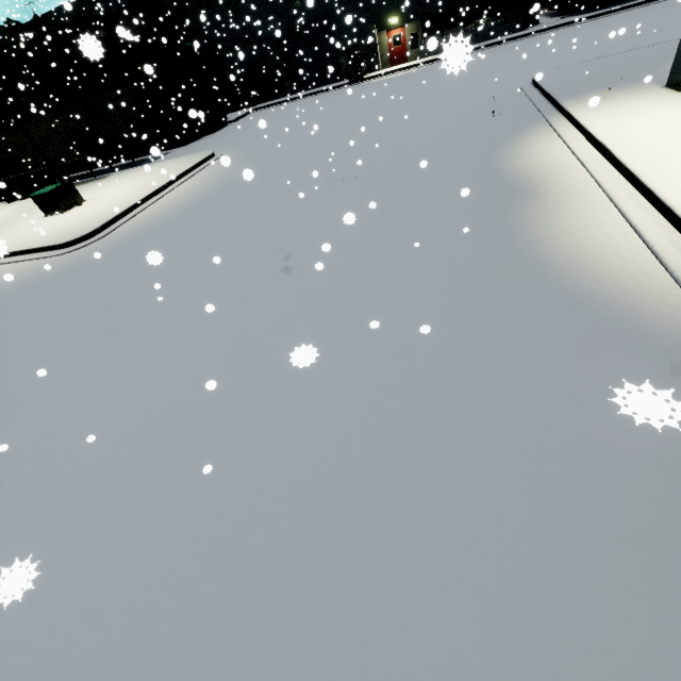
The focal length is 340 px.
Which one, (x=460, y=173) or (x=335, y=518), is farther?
(x=460, y=173)

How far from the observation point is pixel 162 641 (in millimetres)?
2779

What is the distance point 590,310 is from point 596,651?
3.50 m

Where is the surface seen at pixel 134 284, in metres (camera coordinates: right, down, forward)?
(-5.07, -1.38, 8.38)

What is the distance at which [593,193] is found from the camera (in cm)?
636

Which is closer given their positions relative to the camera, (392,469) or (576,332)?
(392,469)

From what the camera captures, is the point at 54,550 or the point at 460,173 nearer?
the point at 54,550

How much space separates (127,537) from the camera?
11.5 ft

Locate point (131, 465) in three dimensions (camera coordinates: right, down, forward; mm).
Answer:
(-2581, 1543, 4203)

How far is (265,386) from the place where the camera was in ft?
15.3

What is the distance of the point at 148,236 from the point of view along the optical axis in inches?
433

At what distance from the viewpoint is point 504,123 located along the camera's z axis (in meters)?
10.8

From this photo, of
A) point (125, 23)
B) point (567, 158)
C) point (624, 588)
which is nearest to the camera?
point (624, 588)

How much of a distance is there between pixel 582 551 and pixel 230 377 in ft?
14.2

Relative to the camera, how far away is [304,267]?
6926mm

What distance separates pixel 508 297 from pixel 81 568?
5.90 m

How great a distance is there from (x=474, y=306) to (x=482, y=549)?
3.11 m

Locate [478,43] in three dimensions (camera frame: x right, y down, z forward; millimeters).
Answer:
(10787, -23283, 26656)

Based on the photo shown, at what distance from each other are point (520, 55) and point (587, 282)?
73.2ft

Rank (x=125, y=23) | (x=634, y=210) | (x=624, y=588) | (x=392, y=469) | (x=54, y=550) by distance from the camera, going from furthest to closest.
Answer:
(x=125, y=23) > (x=634, y=210) > (x=54, y=550) > (x=392, y=469) > (x=624, y=588)

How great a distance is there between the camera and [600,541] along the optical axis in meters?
2.58

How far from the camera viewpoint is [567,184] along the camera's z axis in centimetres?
685

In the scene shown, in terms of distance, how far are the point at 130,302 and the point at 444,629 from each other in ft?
26.7
